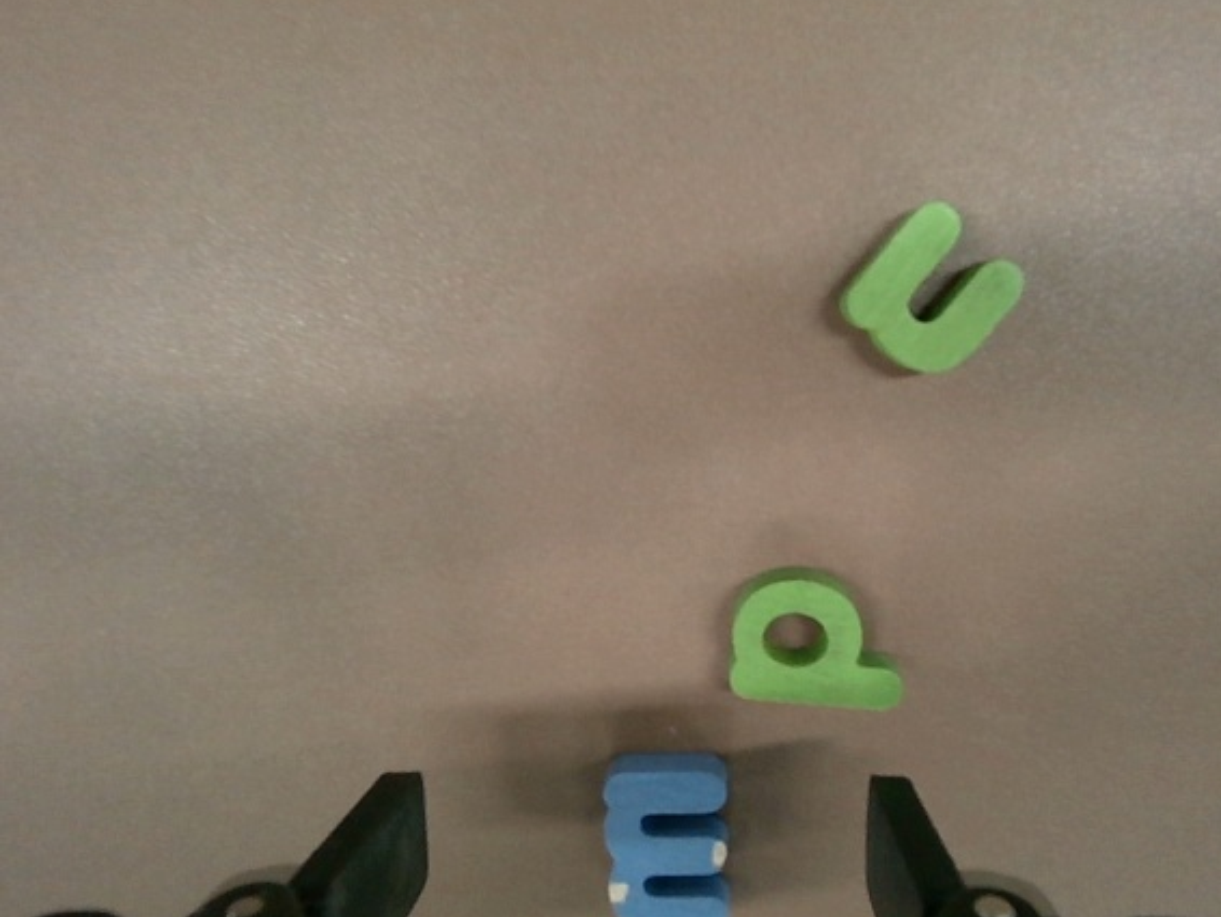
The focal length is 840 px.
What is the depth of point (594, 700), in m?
0.165
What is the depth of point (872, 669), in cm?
15.3
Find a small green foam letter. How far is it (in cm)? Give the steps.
Position in the image: (827, 672)
Edges: (813, 705), (823, 571)
Size in the image = sqrt((823 - 813)^2 + (705 - 571)^2) = 134 px
Actual size: about 2.5 cm
Depth = focal length * actual size / size in the image = 840 * 2.5 / 134 = 15.7 cm
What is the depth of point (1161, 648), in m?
0.160
